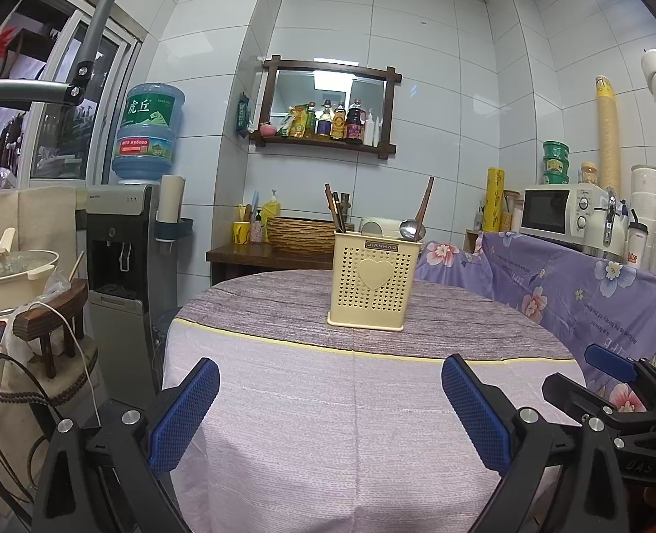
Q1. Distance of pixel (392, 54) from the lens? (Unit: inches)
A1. 50.2 in.

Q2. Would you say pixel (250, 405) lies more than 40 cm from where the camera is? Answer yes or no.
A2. No.

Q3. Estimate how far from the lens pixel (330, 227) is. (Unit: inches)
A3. 41.8 in.

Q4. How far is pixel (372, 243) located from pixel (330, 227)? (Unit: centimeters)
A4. 64.6 cm.

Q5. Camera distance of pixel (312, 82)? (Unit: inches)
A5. 52.0 in.

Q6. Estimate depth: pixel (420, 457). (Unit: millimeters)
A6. 185 mm.

